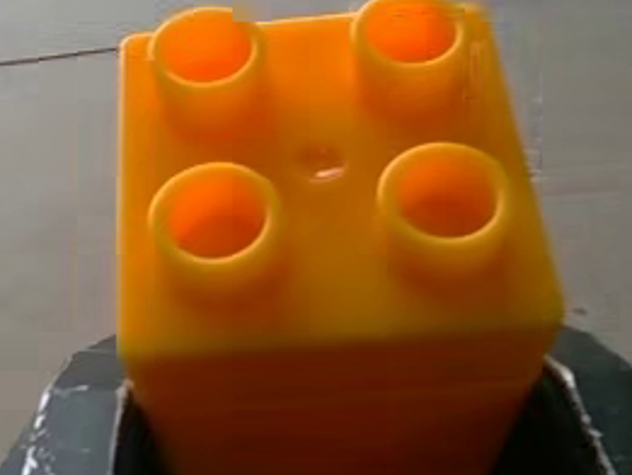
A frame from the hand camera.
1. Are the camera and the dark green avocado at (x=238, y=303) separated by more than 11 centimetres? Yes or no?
Dark green avocado not found
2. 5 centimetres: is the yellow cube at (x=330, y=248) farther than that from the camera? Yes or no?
Yes
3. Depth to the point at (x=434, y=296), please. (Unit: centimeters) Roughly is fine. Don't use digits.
Seven centimetres
